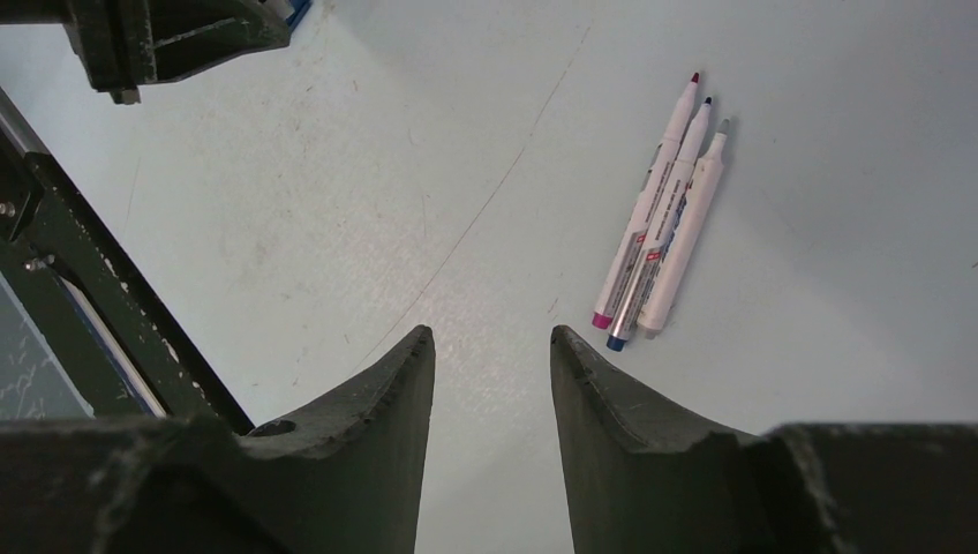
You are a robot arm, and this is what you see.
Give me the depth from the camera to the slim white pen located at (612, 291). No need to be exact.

26 cm

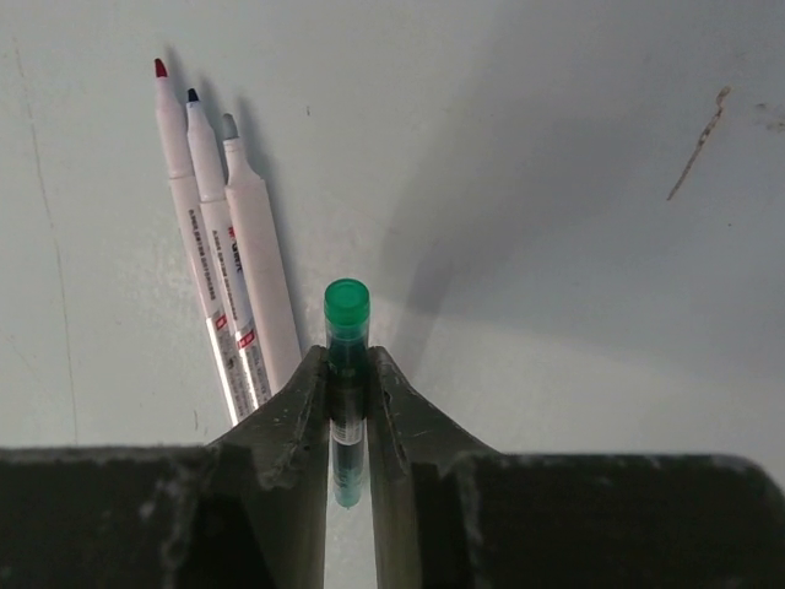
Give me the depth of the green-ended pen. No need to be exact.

12 cm

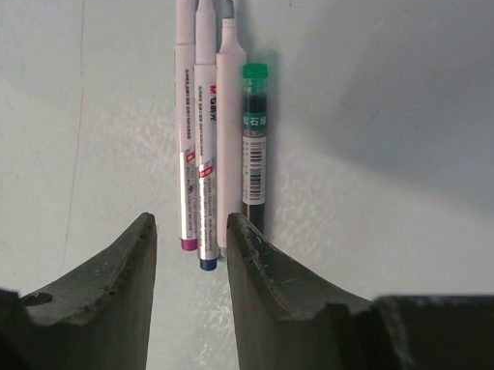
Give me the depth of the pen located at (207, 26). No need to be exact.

17 cm

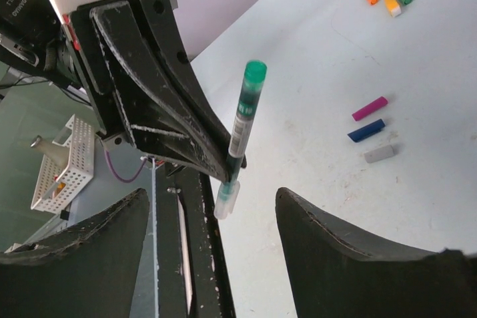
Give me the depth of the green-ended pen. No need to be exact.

12 cm

